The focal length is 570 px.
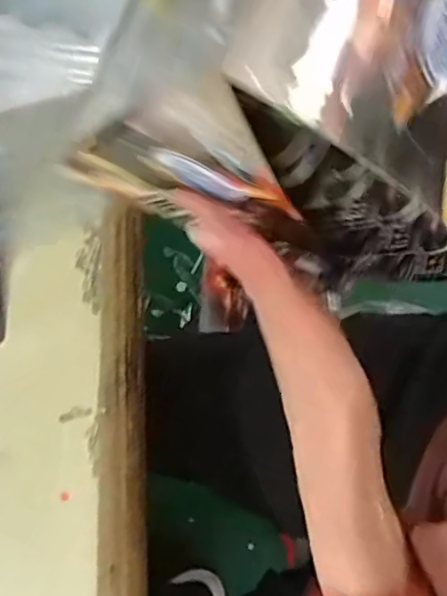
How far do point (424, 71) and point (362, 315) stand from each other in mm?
297

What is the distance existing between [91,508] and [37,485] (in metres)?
0.04

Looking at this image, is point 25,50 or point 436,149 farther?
point 25,50

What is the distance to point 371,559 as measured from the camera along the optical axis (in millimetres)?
233

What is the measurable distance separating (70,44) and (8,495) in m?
0.36

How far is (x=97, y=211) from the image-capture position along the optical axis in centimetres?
45.4

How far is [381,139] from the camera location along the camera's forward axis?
216mm

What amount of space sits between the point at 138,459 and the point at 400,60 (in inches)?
12.07

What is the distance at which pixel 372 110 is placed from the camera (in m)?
0.21

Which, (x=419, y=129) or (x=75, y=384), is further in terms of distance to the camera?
(x=75, y=384)

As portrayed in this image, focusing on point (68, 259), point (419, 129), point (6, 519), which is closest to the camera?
point (419, 129)

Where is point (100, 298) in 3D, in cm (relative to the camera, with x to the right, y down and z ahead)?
(-9.1, -0.1, 43.2)

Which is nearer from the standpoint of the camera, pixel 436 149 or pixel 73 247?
pixel 436 149

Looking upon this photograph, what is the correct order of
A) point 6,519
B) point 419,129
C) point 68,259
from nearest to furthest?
point 419,129, point 6,519, point 68,259

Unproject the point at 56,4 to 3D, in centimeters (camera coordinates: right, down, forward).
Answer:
(-15.0, -26.5, 49.8)

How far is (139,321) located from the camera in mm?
426

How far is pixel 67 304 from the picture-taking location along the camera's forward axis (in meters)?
0.44

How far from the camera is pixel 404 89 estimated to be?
0.21 metres

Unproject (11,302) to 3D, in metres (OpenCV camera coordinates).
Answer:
(-0.160, 0.002, 0.445)

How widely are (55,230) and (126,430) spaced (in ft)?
0.54

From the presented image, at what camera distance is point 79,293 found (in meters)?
0.44

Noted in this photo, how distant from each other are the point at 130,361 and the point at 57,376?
0.06 m

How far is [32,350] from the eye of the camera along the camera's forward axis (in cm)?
43.7
